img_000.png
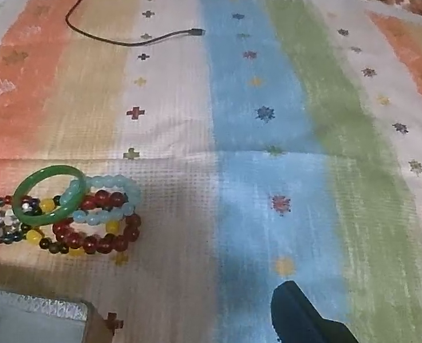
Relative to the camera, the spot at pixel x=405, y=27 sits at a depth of 60.6cm.
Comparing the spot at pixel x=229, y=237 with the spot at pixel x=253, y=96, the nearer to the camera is the spot at pixel x=229, y=237.
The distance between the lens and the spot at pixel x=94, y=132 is 36.0cm.
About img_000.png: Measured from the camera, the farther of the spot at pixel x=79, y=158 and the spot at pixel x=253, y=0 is the spot at pixel x=253, y=0.
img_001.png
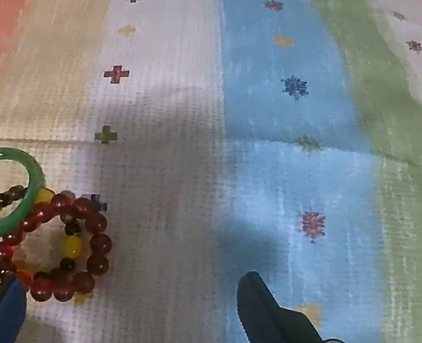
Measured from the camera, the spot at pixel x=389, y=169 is 25.6cm away.
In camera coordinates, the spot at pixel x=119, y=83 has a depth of 26.1cm.
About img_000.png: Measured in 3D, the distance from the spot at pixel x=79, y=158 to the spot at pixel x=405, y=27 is 67.2cm.
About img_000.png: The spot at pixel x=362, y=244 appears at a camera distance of 30.6cm.
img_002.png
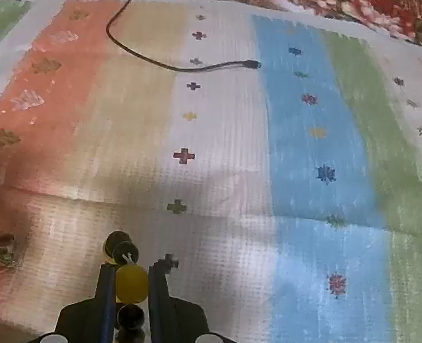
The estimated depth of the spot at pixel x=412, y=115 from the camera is 45.3cm.
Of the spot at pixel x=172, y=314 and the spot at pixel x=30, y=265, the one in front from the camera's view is the spot at pixel x=172, y=314.
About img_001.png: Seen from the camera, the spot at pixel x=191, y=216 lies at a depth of 21.5cm.
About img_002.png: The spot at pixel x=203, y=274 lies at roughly 26.6cm from the camera.
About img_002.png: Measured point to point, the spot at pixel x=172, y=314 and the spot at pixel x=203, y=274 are 18.0cm apart.
